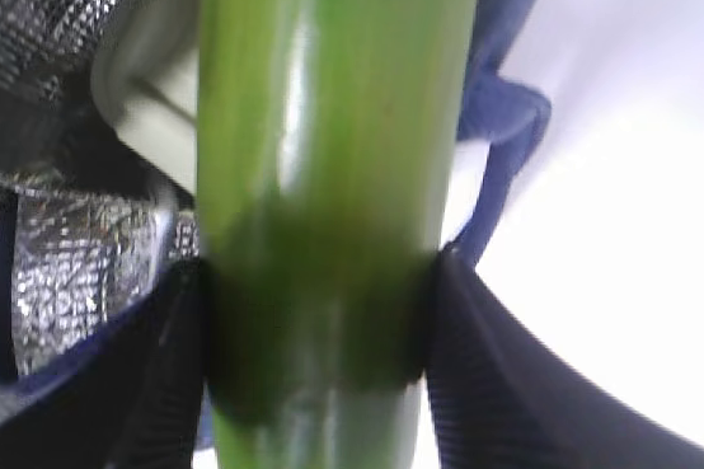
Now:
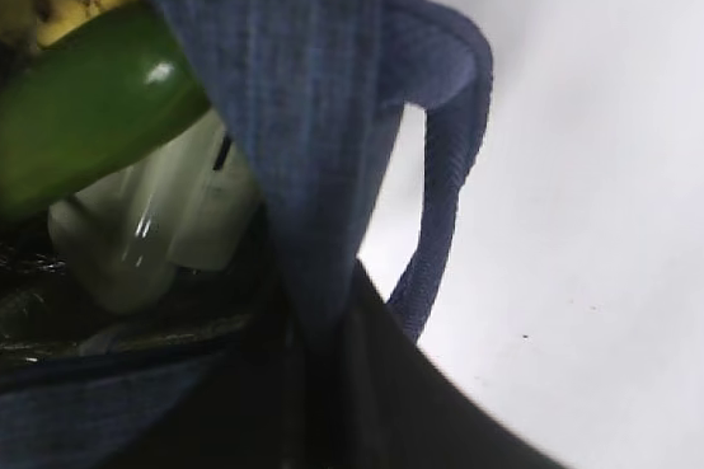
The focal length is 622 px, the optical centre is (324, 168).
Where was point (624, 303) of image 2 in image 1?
out of view
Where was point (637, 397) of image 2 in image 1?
out of view
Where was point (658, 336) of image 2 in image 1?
out of view
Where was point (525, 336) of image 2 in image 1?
out of view
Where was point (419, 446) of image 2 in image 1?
on the gripper
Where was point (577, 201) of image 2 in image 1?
out of view
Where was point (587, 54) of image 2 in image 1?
out of view
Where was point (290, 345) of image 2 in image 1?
on the gripper
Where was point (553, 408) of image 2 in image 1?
out of view
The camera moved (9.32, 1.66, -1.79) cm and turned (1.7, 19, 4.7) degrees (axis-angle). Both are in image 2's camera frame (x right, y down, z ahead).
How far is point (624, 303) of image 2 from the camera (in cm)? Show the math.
Match in image 1: out of view, so can't triangulate
Depth: about 30.3 cm
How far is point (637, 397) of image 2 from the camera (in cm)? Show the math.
Match in image 1: out of view, so can't triangulate
Depth: about 30.6 cm
